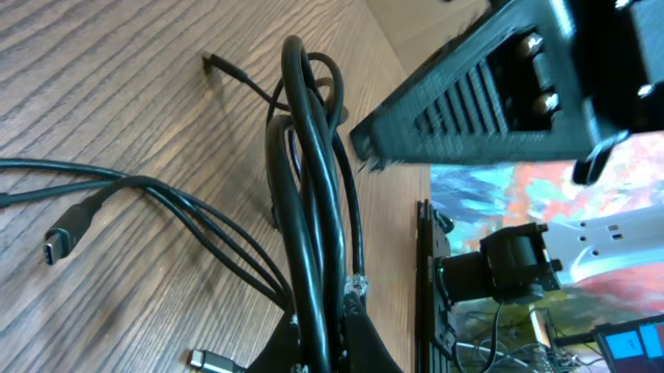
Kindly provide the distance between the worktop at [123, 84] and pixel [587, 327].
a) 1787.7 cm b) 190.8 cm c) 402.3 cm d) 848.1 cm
b
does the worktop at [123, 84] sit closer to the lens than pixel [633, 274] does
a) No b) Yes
b
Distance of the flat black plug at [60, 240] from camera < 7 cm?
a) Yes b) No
b
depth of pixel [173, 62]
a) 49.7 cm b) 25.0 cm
b
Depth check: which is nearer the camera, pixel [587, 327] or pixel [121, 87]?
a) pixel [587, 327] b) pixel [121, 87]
b
